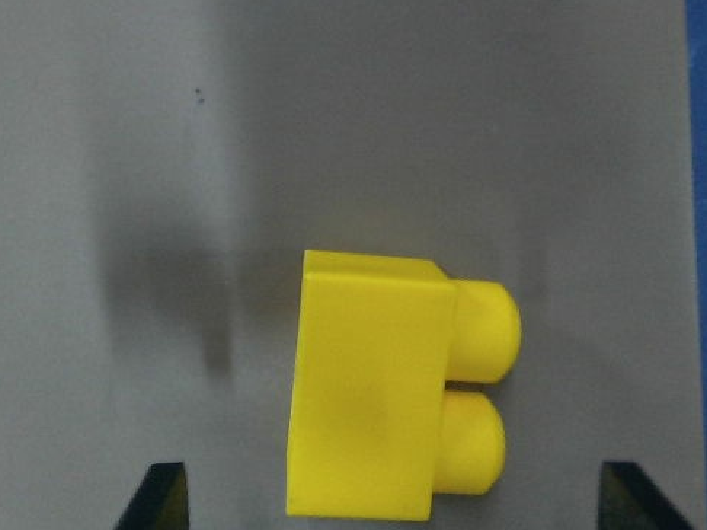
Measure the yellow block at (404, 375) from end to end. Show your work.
Physical span ≈ 6.8 cm
Edge pixels: (392, 519), (415, 259)
Apparent span = sqrt((415 - 392)^2 + (519 - 259)^2) = 261 px
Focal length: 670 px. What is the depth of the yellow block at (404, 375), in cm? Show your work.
Distance from the camera = focal length * physical span / apparent span = 670 * 6.8 / 261 = 17.5 cm
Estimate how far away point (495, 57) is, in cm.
18.7
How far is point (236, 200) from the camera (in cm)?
18.9
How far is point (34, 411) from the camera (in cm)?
19.5
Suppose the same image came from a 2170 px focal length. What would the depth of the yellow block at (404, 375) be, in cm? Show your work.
Distance from the camera = focal length * physical span / apparent span = 2170 * 6.8 / 261 = 56.5 cm
